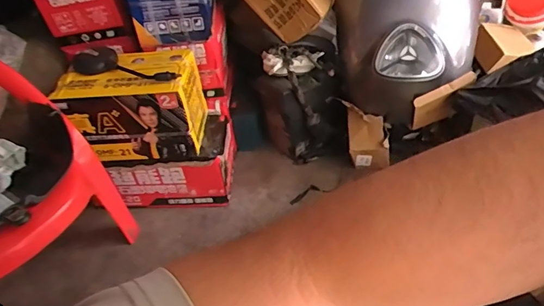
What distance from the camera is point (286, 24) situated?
1.17 m

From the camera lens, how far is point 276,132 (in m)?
1.32

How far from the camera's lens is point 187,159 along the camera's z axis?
1107mm

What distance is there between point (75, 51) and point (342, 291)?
115.8 centimetres

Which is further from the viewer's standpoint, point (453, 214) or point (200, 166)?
point (200, 166)

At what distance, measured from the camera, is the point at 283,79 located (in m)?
1.21

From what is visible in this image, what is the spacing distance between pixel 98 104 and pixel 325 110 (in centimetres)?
60.0

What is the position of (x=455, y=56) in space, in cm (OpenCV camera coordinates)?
(49.8, -26.2, 116.9)

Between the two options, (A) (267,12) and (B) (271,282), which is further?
(A) (267,12)

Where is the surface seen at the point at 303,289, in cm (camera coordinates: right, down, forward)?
(1.4, 5.9, 18.6)

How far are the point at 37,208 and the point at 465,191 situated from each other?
2.902ft

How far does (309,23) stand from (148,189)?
0.62 meters

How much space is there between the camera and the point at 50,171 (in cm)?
91.9

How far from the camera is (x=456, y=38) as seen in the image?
1.17 m

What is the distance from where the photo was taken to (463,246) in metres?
0.17

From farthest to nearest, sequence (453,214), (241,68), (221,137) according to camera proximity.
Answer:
(241,68)
(221,137)
(453,214)

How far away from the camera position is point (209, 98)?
48.49 inches

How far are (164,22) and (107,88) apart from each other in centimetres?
22.7

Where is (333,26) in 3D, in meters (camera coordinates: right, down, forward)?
(0.189, -0.387, 1.317)

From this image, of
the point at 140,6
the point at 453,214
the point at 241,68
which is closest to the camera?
the point at 453,214

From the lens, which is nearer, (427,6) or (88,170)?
(88,170)

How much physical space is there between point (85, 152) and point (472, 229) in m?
1.06

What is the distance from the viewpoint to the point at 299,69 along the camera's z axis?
120.5 cm
